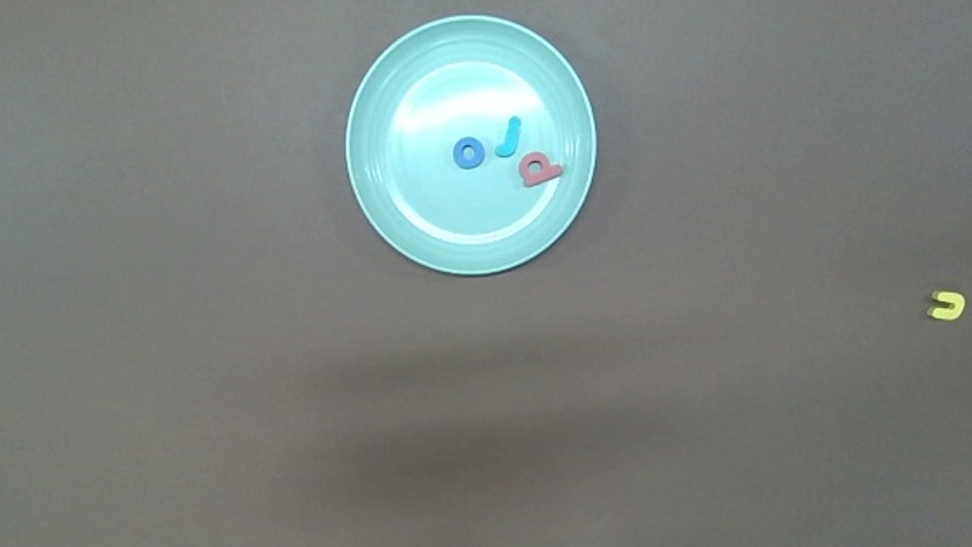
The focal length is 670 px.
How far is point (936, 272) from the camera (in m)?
0.562
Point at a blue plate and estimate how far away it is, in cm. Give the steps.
Position in the image: (471, 96)
Edge pixels: (381, 55), (560, 234)
Apparent size = √((560 - 381)² + (234 - 55)²) = 253 px
Real size ≈ 19.7 cm
Depth = focal length × real size / apparent size = 670 × 19.7 / 253 = 52.2 cm
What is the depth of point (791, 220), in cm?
55.6
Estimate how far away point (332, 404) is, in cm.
60.6
